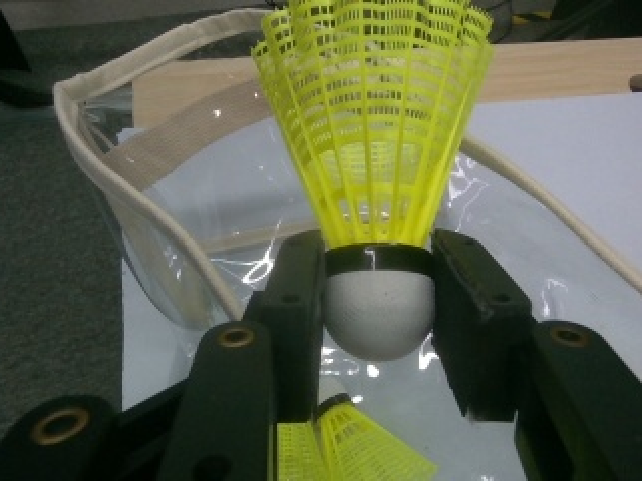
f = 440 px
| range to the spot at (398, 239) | 9.8 cm |
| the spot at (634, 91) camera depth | 47.5 cm |
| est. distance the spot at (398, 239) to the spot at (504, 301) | 2.9 cm |
